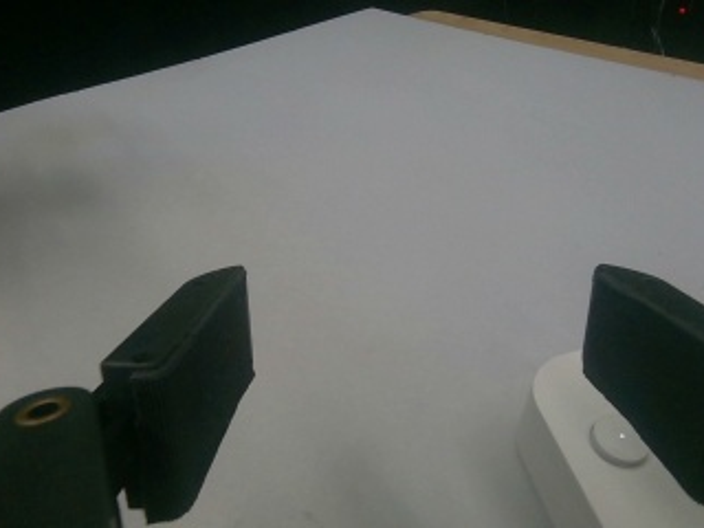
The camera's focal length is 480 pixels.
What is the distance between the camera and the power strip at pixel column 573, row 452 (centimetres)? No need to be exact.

I'd estimate 12 cm.

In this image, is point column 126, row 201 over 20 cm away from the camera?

Yep

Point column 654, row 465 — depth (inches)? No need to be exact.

Approximately 5 in.

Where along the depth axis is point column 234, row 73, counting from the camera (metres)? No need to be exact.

Approximately 0.49 m.

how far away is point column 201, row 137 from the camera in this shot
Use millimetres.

Roughly 375 mm from the viewpoint.

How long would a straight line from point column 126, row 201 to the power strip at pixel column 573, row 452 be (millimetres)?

About 289 mm apart.

